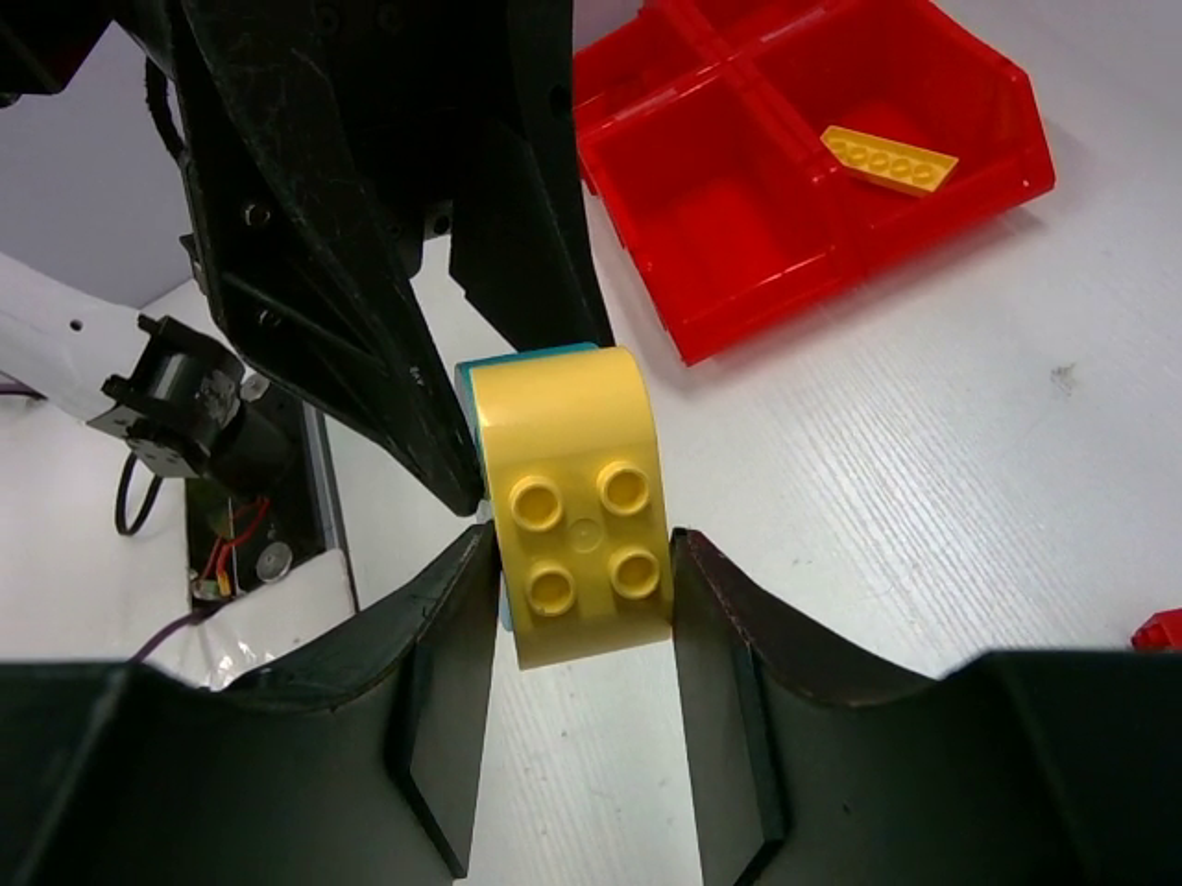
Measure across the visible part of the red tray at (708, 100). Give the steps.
Physical size ~ 23.6 cm
Opposite edges: (610, 213), (969, 37)
Size in pixels = sqrt((969 - 610)**2 + (213 - 37)**2) = 400 px
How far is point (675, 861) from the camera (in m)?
0.346
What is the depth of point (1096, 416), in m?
0.376
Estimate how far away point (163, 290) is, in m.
0.748
